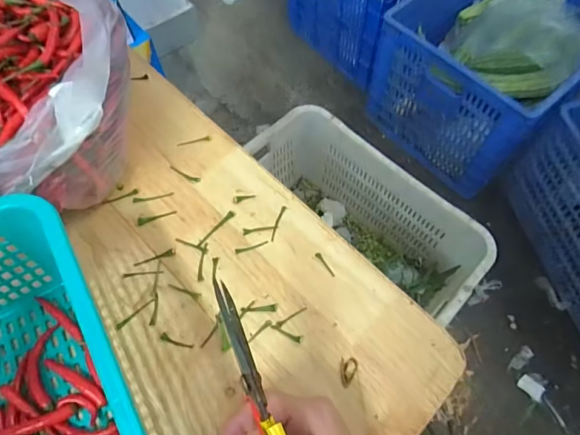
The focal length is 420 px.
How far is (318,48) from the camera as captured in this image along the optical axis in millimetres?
1546

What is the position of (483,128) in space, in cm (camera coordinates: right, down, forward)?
(51.1, -23.4, 110.1)

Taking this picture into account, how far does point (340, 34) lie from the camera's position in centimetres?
141.6

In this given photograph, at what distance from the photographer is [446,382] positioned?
38.9 cm

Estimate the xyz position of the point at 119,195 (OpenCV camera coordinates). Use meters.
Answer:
(-0.190, -0.025, 0.470)

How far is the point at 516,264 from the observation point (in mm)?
1223

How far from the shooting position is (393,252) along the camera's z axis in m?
1.227

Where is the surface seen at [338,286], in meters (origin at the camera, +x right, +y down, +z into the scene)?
(0.048, 0.068, 0.424)

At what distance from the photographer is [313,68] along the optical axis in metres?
1.507

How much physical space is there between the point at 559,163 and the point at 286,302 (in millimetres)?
970

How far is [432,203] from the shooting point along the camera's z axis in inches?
39.73

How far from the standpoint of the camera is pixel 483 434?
1.030 meters

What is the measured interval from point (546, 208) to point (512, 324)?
1.088ft

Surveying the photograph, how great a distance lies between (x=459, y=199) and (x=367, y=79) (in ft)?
1.650

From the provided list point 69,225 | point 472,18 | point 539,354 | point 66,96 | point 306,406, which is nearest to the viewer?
point 306,406

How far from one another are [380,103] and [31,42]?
114.5cm

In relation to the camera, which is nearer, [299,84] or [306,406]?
[306,406]

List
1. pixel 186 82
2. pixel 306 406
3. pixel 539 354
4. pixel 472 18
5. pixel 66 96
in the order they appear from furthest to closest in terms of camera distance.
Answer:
1. pixel 186 82
2. pixel 472 18
3. pixel 539 354
4. pixel 66 96
5. pixel 306 406

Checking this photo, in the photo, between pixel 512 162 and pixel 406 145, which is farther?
pixel 406 145

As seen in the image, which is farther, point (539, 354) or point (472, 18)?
point (472, 18)

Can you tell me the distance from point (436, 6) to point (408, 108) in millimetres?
321

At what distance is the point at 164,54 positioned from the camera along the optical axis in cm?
155.7

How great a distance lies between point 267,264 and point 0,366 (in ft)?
0.850
